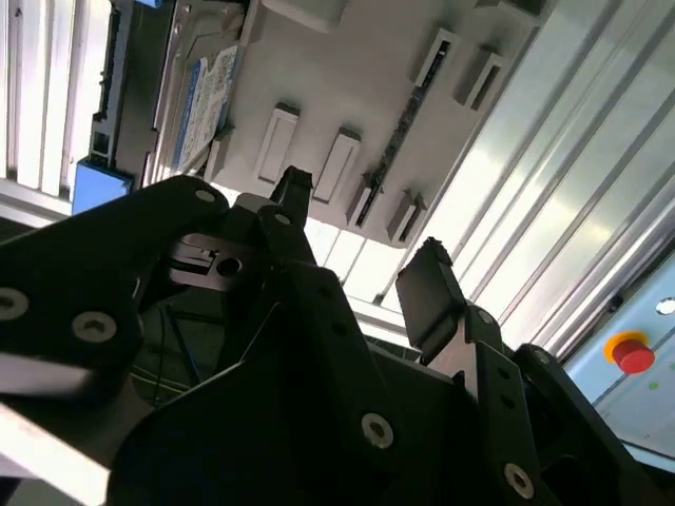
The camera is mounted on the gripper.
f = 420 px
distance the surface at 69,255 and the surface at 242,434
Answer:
Around 4.1cm.
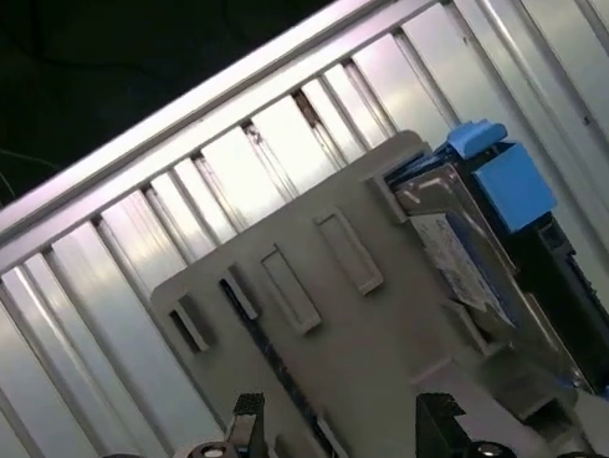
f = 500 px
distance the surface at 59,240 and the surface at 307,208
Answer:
Around 16.9cm.
